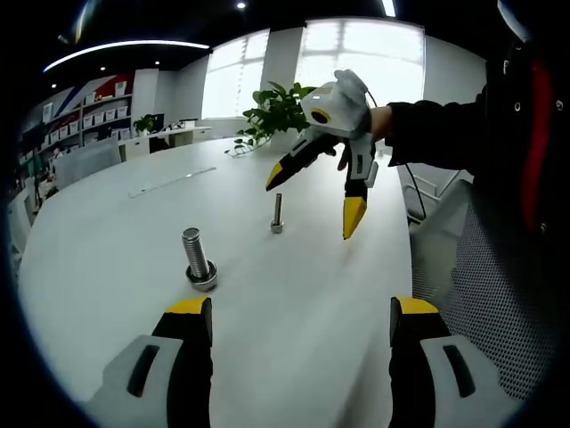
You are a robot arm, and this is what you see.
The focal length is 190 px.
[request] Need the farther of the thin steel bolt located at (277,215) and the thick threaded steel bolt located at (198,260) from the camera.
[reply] The thin steel bolt.
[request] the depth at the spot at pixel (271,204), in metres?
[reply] Approx. 0.378 metres.
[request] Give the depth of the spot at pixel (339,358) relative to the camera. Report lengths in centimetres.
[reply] Approx. 13.2 centimetres.
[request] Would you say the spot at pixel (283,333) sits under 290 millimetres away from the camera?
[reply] Yes.
